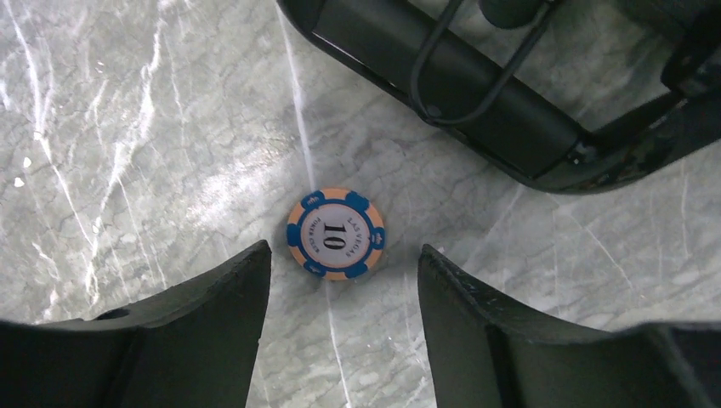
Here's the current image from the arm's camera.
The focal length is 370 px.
<question>Tell me the distance between the camera and the loose chip at pixel <335, 234>. Report lengths in metres.</question>
<answer>0.150 metres</answer>
<question>Along the viewing direction, how far away is the spot at pixel <471, 314>? Report lengths in metres.</question>
<answer>0.080 metres</answer>
<question>is the spot at pixel <582, 208> more distant from the lens than the spot at pixel <45, 266></question>
<answer>No</answer>
<question>What depth does the camera see the spot at pixel <462, 117> at? Report lengths in metres.</question>
<answer>0.109 metres</answer>
<question>What distance separates the spot at pixel <456, 318> from the camera? Report lengths in metres.</question>
<answer>0.091 metres</answer>
<question>Can you tell how far the spot at pixel <28, 28> is from the camera? Report lengths in metres.</question>
<answer>0.134 metres</answer>
<question>how far away is the spot at pixel <67, 163> from the camera in this shot
Report lengths in metres.</question>
<answer>0.150 metres</answer>
